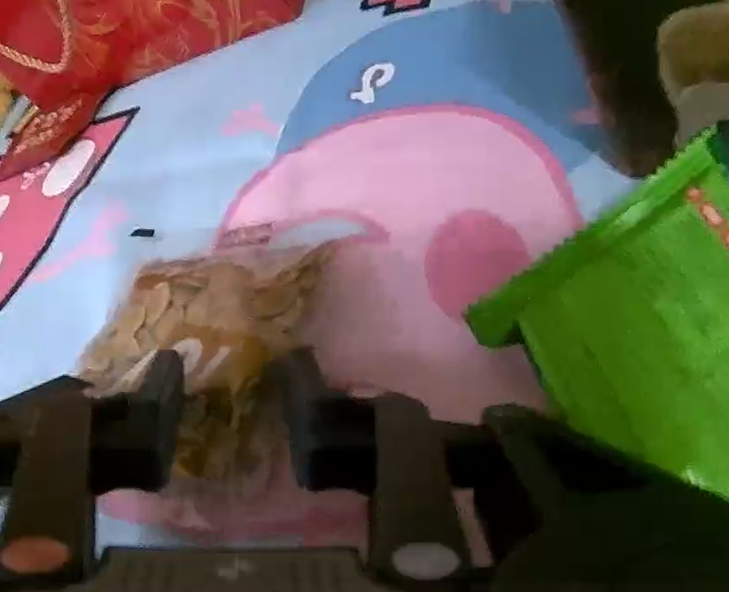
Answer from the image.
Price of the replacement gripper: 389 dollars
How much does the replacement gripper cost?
389 dollars
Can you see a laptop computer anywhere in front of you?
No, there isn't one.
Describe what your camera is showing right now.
My dark gripper jaws are at the bottom of the view, around a clear bag of tan, flat pieces. Beneath it is a light blue surface printed with a large pink cartoon character. A bright green package lies to the right, and a red item with gold patterns and a rope-like cord is at the upper left.
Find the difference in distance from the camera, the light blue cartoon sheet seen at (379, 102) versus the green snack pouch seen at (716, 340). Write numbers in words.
Eleven centimetres.
